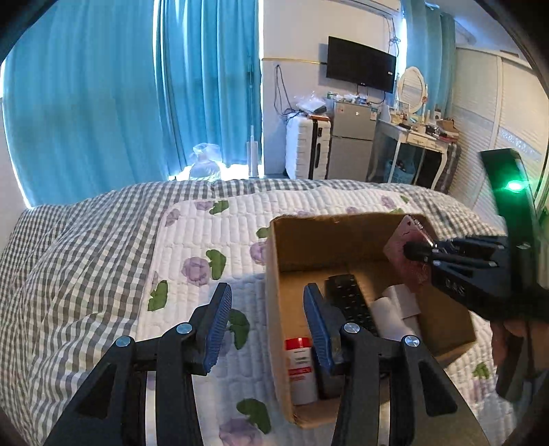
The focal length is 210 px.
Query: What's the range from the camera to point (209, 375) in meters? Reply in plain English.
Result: The z-distance from the camera to point (209, 375) is 0.18 metres.
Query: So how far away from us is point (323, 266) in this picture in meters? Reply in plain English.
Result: Seen from the camera, point (323, 266) lies at a depth of 0.29 metres.
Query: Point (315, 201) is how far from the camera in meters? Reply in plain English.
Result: The range from the camera to point (315, 201) is 0.38 metres.
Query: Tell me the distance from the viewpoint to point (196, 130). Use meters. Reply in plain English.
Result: From the viewpoint of this photo, point (196, 130) is 1.77 metres away.
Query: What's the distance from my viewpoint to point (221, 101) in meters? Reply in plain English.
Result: The distance from the camera to point (221, 101) is 1.60 metres.
